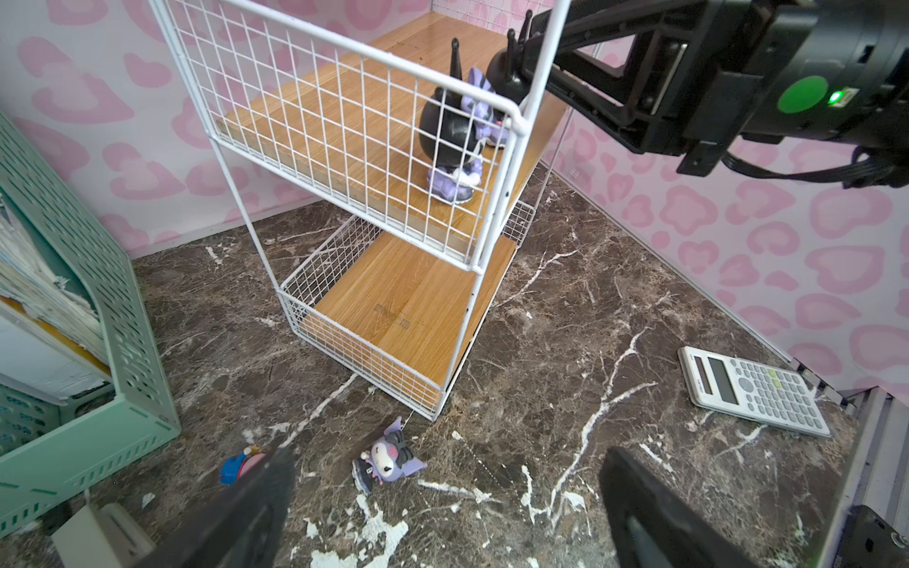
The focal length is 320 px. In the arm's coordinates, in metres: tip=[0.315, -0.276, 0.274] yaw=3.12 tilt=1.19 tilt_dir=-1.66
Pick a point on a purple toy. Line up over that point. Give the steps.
Purple toy: at (388, 459)
Going straight down, the gripper lands at: (395, 538)
Offset right in the image ≈ -0.014 m
Offset up in the image ≈ 0.054 m
Image right, in the arm's axes = (cos(yaw), sin(yaw)) = (cos(3.12), sin(3.12)) = (-1.000, 0.022)
Image up, in the arm's axes = (-sin(yaw), cos(yaw)) = (-0.022, -1.000)
Move = offset right × image right + offset up × image up = -0.014 × (-1.000, 0.022) + 0.054 × (-0.022, -1.000) = (0.013, -0.054) m
New position = tip + move = (0.315, -0.276) + (0.013, -0.054) = (0.328, -0.330) m
Distance to move = √(0.013² + (-0.054)²) = 0.056 m
Lined up already (within 0.02 m)? 0.056 ≥ 0.02, so no
